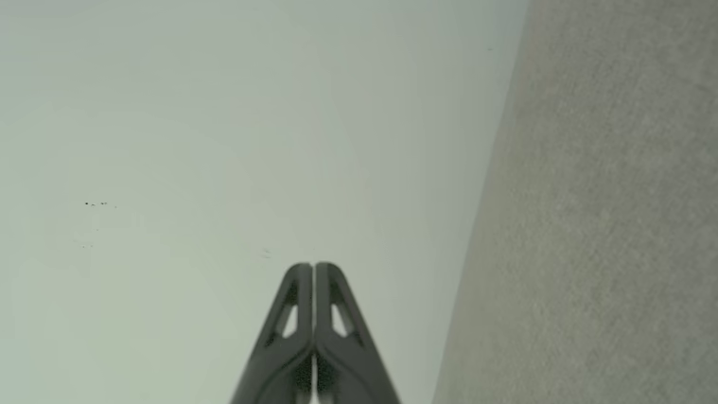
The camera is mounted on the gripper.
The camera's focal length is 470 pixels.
1. How far back from the lens is the surface at x=478, y=300?
41.1 cm
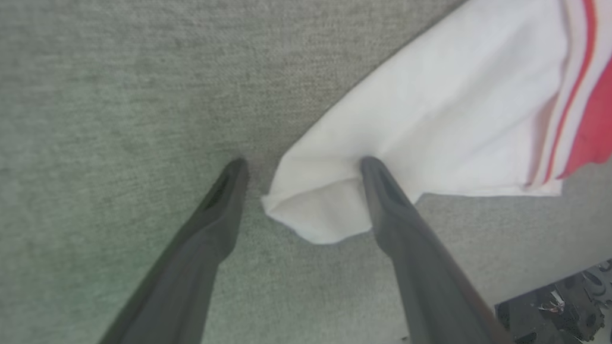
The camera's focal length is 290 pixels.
2. How far back from the lens is the surface at x=163, y=267?
6.7 cm
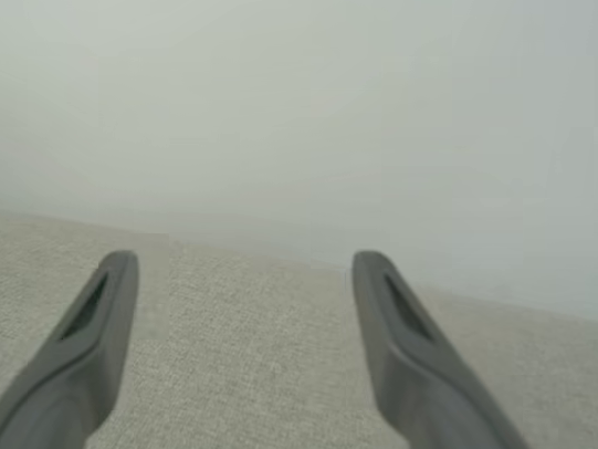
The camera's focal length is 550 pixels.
3. How far back from the lens is the surface at x=226, y=225?
58.8 cm
